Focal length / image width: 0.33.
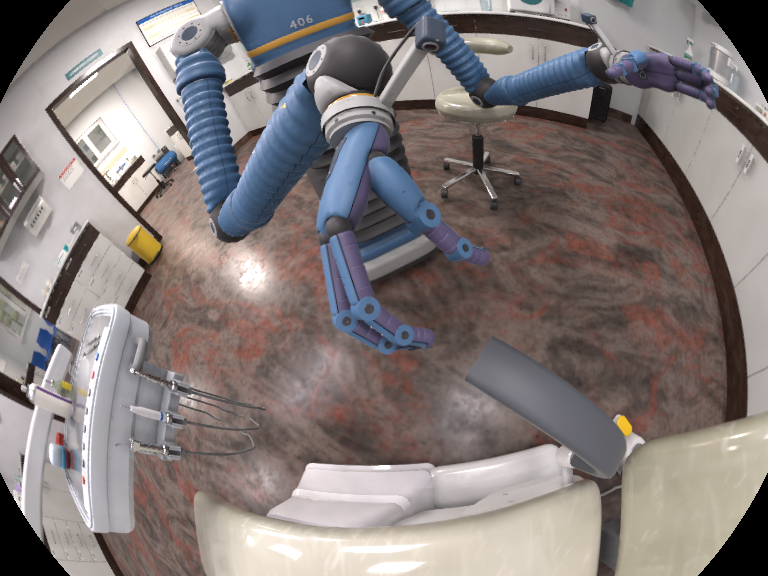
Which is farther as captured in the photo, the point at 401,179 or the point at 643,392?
the point at 643,392

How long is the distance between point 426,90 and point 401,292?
6.012 ft

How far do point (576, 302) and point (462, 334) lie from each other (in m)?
0.482

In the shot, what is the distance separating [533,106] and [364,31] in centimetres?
182.6

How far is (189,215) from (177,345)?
5.248 feet

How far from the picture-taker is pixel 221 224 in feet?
1.552

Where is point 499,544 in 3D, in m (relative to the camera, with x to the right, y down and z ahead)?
(0.182, 0.405, 0.229)

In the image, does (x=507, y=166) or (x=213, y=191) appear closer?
(x=213, y=191)

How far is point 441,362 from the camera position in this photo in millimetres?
832

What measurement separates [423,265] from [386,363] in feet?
1.394

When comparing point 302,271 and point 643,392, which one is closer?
point 643,392

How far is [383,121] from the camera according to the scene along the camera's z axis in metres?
0.179

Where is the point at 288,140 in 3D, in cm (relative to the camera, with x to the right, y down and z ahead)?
(-10.7, -16.6, 24.2)

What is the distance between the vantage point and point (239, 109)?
7.764 feet

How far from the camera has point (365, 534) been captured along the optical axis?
26.9 cm

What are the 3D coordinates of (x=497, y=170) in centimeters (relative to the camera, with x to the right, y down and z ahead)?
(56.9, -58.9, 110.9)

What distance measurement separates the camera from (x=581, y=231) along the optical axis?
0.931 metres

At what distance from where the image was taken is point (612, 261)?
0.818 meters

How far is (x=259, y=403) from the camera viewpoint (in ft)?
2.959

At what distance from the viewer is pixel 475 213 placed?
3.684 feet

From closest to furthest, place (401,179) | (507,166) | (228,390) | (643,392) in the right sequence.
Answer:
(401,179)
(643,392)
(228,390)
(507,166)

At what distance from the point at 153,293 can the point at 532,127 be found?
3329 millimetres

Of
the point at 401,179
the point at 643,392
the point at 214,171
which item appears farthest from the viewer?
the point at 643,392
